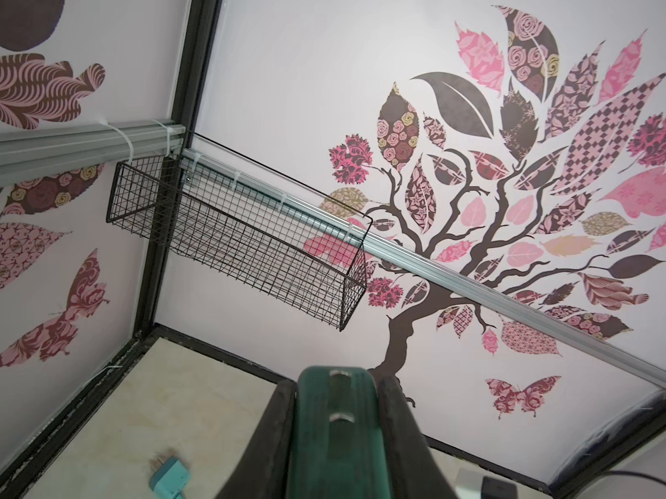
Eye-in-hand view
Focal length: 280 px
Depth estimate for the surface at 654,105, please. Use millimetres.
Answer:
440
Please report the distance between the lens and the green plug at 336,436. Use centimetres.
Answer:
7.4
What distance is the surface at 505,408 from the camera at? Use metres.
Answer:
0.769
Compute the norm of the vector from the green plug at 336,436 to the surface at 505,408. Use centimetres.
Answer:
90.5
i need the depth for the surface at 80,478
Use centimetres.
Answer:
43.1
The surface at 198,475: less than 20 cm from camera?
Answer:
No.
